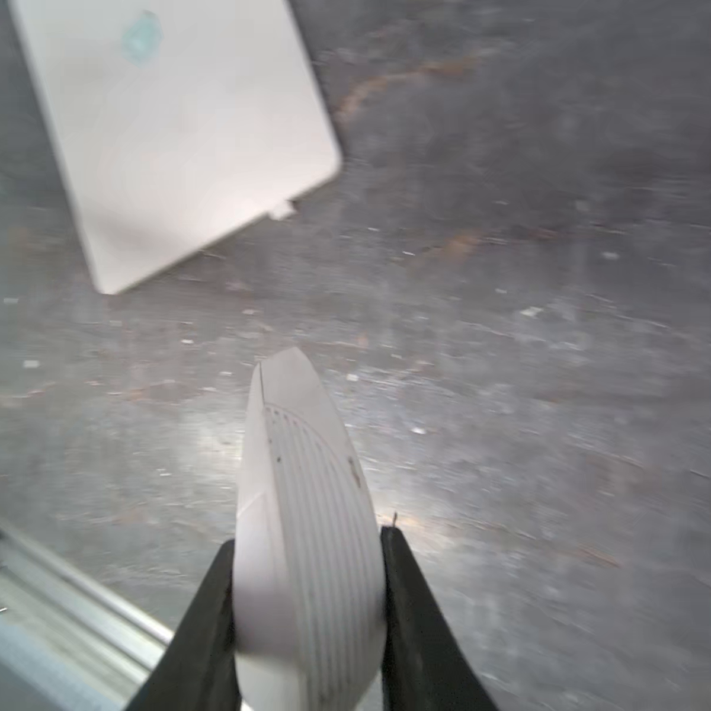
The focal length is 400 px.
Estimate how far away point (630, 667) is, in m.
0.228
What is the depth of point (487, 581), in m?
0.250
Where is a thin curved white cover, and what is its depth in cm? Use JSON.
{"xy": [308, 573], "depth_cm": 6.9}
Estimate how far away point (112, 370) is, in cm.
33.6
